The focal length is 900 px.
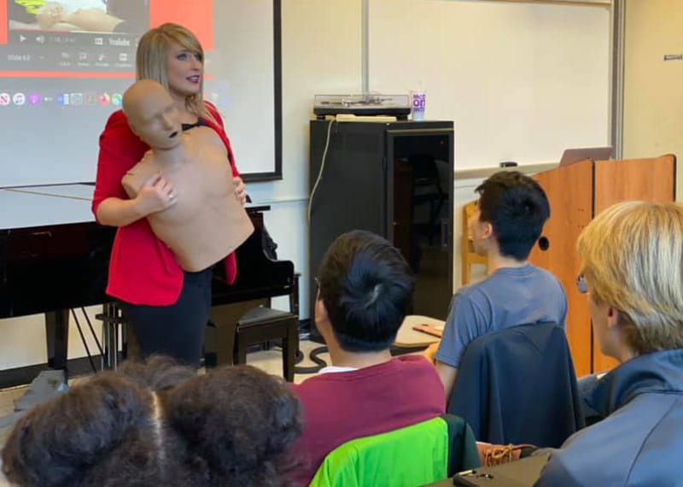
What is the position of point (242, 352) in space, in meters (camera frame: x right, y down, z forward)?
(-0.41, 0.45, 3.72)

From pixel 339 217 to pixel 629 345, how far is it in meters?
3.51

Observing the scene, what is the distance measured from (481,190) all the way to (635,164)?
162cm

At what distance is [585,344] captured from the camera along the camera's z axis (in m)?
3.75

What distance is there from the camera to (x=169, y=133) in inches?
88.0

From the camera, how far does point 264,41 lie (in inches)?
185

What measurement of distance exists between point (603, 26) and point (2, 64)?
409 centimetres

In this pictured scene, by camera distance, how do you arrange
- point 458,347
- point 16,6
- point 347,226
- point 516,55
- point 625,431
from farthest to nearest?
point 516,55
point 347,226
point 16,6
point 458,347
point 625,431

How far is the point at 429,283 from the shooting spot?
4898 mm

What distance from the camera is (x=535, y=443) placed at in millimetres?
2109

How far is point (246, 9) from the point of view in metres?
4.62

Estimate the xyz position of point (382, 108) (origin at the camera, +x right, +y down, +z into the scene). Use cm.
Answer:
(22, -72, 479)

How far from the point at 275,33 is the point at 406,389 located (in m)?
3.51

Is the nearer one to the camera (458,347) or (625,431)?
(625,431)

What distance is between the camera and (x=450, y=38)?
540 cm

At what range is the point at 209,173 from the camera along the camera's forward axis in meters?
2.38

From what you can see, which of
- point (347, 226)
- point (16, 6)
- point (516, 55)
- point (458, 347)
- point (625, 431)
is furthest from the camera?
point (516, 55)

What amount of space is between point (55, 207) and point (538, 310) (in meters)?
2.23

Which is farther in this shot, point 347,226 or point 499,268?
point 347,226

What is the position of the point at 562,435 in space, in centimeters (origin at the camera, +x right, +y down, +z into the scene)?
(52, 45, 212)

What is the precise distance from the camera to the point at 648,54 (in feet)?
20.3

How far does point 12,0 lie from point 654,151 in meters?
4.30

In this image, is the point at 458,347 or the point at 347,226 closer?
the point at 458,347
